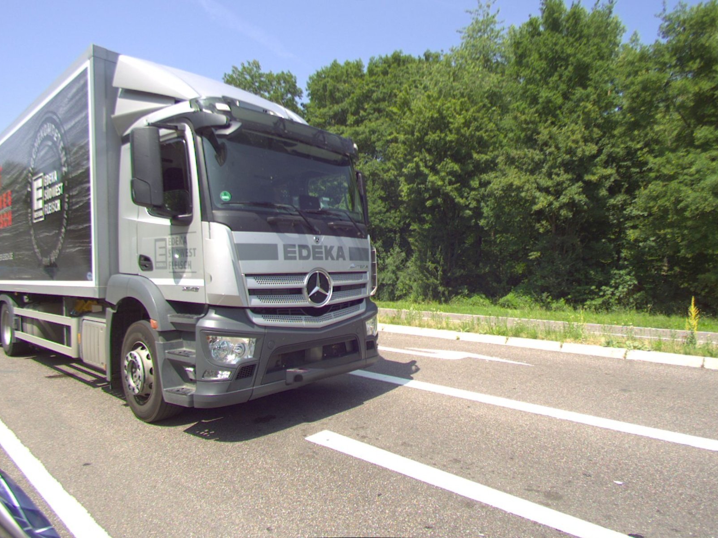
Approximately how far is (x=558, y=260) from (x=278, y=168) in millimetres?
19602

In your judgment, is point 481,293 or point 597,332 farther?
point 481,293

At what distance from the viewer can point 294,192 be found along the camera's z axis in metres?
6.12

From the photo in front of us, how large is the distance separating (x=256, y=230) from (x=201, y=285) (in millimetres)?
712

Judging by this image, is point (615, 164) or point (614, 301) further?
point (615, 164)

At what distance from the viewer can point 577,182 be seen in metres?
21.7

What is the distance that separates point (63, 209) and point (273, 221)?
2.50 meters

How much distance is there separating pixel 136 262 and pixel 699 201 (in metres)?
19.2

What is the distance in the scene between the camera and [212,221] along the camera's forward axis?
3848 millimetres

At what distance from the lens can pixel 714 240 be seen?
16954mm

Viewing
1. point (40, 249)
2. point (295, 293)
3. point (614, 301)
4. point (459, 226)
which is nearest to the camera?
point (295, 293)

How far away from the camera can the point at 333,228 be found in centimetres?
484

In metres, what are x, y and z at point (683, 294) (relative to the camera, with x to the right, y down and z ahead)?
(16.46, 1.27, 22.58)

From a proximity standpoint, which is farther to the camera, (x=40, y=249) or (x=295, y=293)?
(x=40, y=249)

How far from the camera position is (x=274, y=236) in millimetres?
4238

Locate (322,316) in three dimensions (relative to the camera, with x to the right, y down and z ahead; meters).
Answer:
(-0.38, 0.48, 4.64)

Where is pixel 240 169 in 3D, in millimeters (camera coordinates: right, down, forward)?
(-1611, -1309, 6090)

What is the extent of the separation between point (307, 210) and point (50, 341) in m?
4.47

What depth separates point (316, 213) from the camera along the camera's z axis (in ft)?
15.5

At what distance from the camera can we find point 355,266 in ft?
17.1

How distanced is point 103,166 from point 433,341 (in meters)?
6.46

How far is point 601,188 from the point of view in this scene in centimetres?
2085

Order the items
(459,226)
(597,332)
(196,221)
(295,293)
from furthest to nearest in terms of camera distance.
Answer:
(459,226)
(597,332)
(295,293)
(196,221)
